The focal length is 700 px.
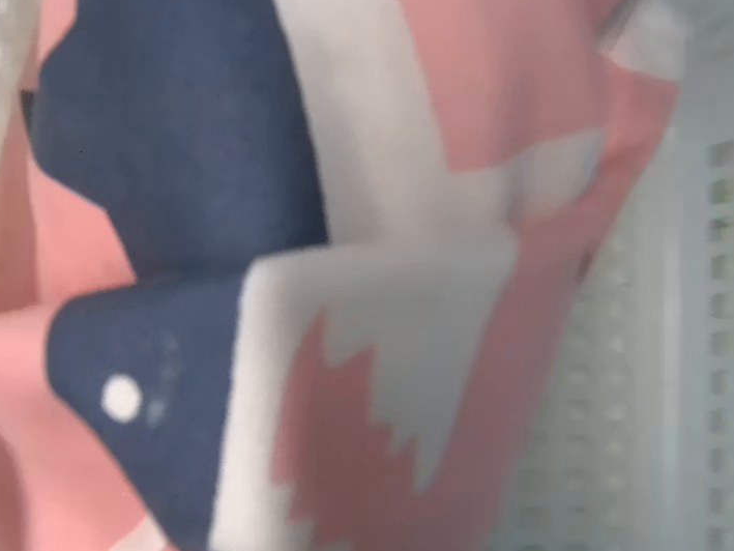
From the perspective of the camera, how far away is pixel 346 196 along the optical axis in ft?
0.216

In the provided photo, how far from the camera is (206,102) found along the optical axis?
0.063m

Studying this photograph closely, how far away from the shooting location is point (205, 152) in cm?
6.3

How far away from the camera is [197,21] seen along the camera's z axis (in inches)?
2.47

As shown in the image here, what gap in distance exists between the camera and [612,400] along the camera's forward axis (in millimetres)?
254

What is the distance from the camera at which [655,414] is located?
10.32 inches

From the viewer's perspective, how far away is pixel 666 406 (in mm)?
264

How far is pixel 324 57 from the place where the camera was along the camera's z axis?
0.065 m

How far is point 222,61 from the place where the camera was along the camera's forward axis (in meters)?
0.063
